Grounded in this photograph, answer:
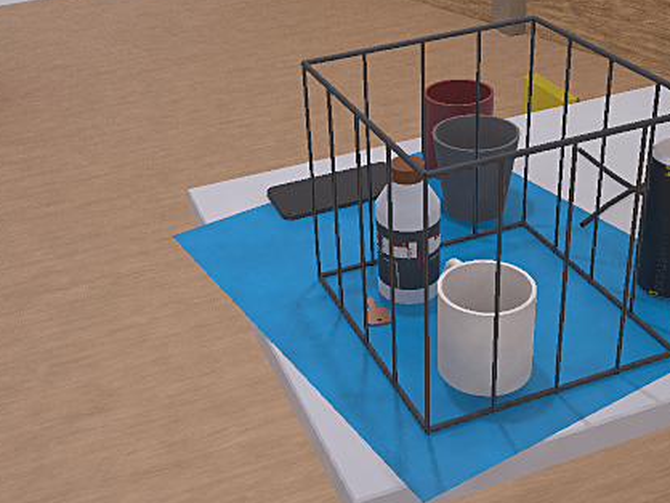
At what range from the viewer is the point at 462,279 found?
2.465 ft

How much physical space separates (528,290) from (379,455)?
172 mm

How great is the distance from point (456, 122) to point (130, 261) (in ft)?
5.917

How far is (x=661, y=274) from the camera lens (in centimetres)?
80.5

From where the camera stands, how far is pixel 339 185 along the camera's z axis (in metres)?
1.013

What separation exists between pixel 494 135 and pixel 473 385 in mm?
329

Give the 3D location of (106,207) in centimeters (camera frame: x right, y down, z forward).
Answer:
(-71.6, -13.8, 289.3)

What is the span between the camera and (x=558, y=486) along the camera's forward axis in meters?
1.844

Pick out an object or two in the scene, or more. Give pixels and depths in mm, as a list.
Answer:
- cup [464, 183]: 919 mm
- mug [476, 330]: 696 mm

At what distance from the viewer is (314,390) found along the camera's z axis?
74.3 centimetres

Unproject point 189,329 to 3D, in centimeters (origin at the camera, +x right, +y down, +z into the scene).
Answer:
(-36.3, 19.4, 233.1)

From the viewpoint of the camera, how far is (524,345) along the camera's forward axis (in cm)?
71.4

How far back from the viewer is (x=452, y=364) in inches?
28.61

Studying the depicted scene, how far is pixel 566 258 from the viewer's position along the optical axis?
66.0cm
